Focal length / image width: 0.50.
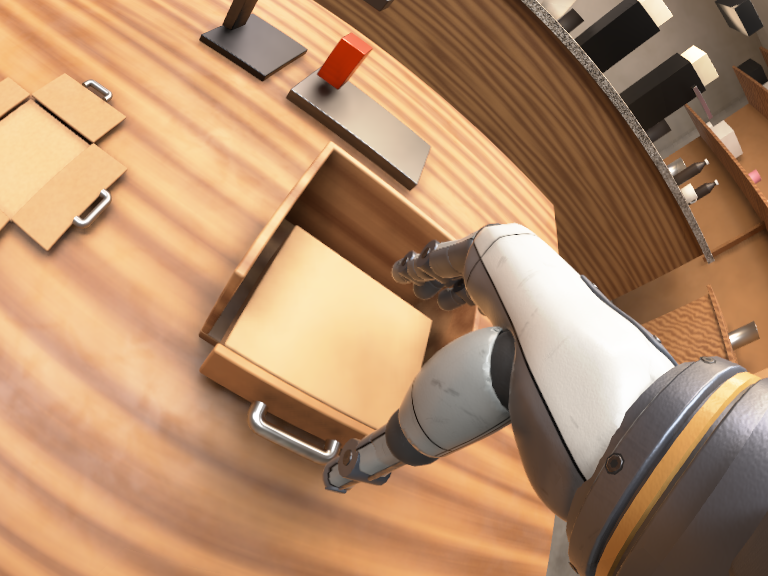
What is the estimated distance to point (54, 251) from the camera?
22.9 centimetres

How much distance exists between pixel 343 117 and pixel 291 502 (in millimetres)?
462

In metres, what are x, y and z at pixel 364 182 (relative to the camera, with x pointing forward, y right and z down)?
(0.308, -0.016, -0.087)

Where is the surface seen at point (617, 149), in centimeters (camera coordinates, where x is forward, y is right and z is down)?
(162.4, 119.1, -70.7)

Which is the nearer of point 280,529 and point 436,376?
point 436,376

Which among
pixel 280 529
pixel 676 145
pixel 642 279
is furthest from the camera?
pixel 676 145

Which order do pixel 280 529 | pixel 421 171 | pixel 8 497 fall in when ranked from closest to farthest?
pixel 8 497, pixel 280 529, pixel 421 171

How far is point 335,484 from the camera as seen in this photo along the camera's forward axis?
15.2 centimetres

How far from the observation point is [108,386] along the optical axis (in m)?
0.224

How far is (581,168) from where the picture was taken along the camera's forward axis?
1.776 meters

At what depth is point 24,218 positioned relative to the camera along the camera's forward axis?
0.691 feet

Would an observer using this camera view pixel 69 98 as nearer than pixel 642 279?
Yes

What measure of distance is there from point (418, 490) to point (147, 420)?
0.255 m

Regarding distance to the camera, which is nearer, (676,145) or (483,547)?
(483,547)

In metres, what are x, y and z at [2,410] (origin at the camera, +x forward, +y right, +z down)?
(0.163, -0.266, 0.086)

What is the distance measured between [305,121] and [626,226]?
6.962 ft

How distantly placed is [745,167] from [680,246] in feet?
5.664

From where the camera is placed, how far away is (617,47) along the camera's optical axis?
1481 mm

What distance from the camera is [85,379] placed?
0.704ft

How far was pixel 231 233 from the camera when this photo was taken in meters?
0.340

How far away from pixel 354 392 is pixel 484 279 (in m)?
0.169

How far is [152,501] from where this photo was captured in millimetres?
209

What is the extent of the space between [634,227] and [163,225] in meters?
2.346
